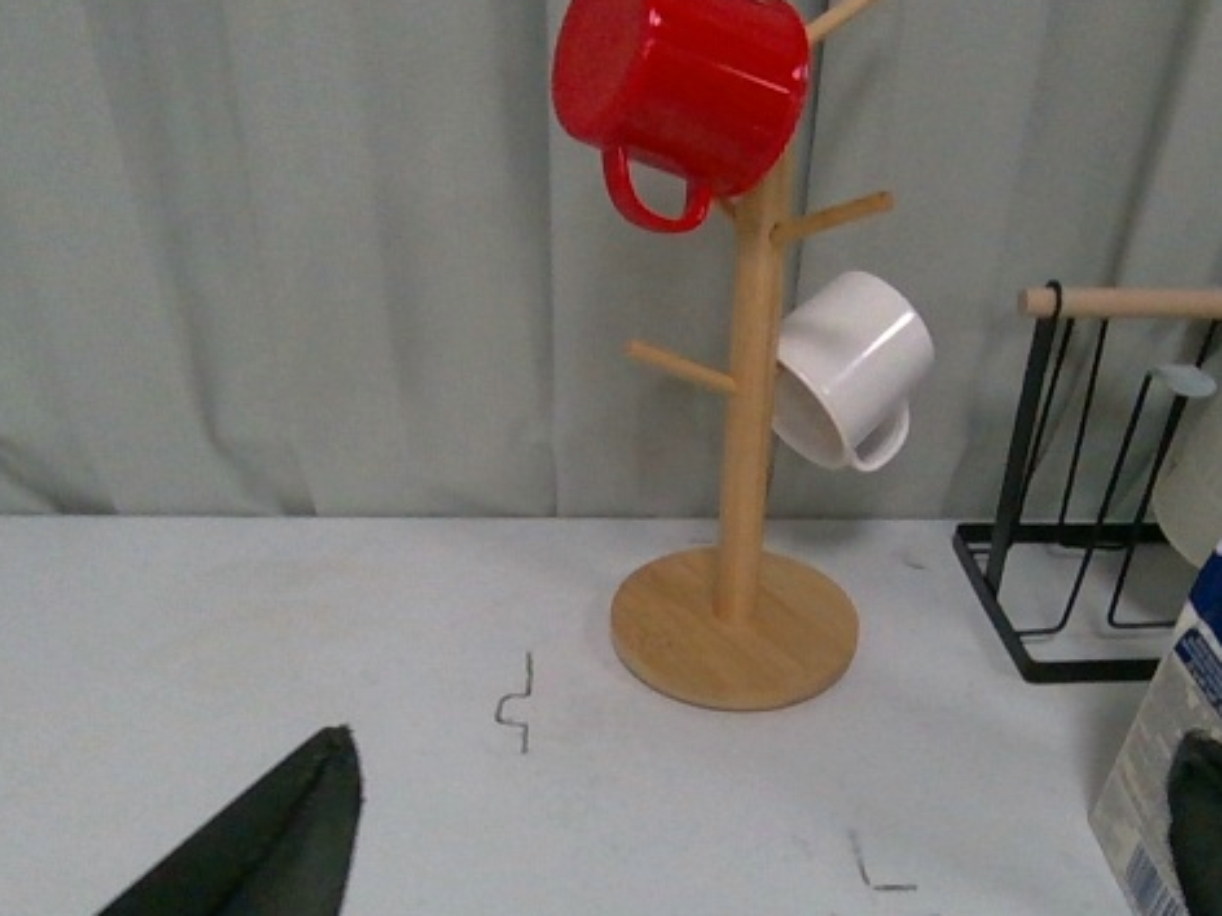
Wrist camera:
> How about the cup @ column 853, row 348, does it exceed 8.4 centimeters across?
No.
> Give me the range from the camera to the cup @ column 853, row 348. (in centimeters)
About 45.9 centimeters.
